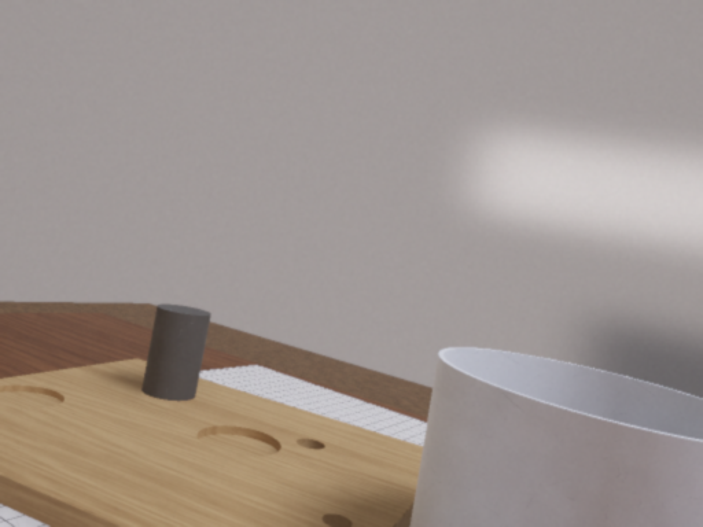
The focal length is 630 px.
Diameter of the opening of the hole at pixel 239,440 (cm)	4.1
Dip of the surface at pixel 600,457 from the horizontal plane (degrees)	88
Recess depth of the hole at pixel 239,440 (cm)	0.5
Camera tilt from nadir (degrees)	88
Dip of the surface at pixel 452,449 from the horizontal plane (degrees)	88
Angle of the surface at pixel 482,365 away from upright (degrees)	2
